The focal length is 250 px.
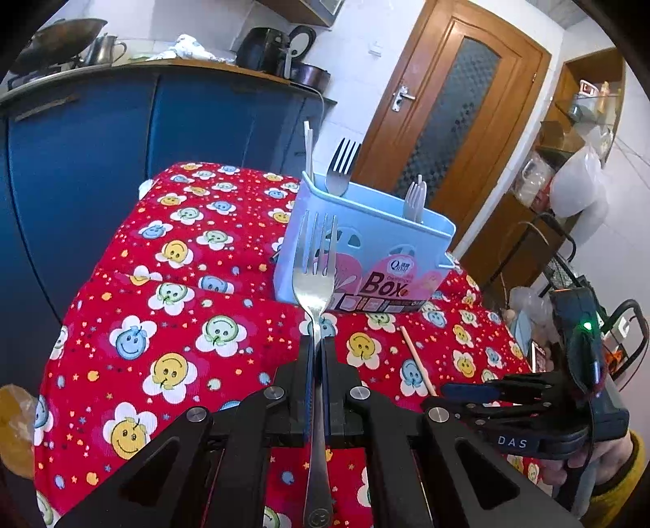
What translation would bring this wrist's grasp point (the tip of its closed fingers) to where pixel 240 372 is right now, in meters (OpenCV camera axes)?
(-0.056, 0.032, 0.033)

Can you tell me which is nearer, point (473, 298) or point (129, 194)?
point (473, 298)

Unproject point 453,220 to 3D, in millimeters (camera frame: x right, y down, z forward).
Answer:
(876, -379, 1440)

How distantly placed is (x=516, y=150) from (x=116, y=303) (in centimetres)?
181.7

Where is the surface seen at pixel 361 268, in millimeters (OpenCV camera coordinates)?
(36, -9, 217)

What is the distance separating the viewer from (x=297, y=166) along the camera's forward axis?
4.742 feet

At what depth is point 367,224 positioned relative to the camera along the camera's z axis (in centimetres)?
19.2

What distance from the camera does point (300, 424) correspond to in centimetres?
6.9

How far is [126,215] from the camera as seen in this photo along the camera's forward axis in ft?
1.674

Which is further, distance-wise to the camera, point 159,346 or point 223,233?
point 223,233

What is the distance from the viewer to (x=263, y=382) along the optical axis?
0.164 m

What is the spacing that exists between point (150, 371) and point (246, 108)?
895 mm

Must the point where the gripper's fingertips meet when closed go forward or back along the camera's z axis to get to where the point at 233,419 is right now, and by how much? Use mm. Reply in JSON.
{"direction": "back", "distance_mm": 61}

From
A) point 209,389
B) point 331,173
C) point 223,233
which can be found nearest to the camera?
point 209,389

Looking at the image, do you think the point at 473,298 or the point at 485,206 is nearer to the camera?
the point at 473,298

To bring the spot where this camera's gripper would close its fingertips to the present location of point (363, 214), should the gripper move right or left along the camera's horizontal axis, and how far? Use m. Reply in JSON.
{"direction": "right", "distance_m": 0.034}

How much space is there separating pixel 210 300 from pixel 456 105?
1614 millimetres

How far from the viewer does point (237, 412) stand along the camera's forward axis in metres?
0.068

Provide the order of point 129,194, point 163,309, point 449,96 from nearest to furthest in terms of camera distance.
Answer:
point 163,309 < point 129,194 < point 449,96

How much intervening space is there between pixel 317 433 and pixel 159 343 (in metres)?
0.142

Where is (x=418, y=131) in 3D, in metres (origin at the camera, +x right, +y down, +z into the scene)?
(0.587, -0.873, 1.226)

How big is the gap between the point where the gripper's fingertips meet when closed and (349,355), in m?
0.086

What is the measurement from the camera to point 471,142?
1142 mm

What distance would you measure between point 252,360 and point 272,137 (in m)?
1.102

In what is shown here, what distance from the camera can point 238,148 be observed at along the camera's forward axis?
2.735 feet

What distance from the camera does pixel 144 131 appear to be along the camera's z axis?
1.378 feet

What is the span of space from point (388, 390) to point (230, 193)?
335mm
